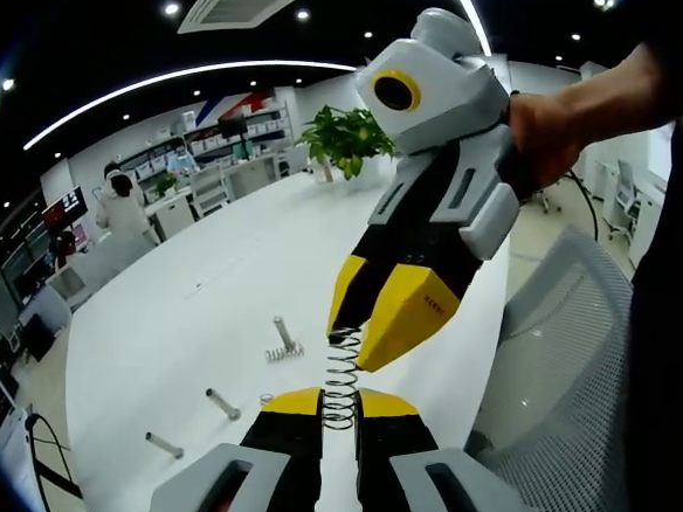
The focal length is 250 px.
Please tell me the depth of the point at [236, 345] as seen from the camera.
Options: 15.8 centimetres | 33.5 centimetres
33.5 centimetres
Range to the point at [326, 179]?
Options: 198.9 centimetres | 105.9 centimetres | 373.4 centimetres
105.9 centimetres
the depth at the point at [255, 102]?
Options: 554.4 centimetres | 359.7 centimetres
554.4 centimetres
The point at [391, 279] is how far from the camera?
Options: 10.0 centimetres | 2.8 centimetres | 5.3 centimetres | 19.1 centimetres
10.0 centimetres
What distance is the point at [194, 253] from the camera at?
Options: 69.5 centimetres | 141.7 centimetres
69.5 centimetres
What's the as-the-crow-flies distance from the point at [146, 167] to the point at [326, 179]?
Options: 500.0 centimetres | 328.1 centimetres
500.0 centimetres
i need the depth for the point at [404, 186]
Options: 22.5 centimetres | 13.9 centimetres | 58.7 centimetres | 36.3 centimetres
13.9 centimetres
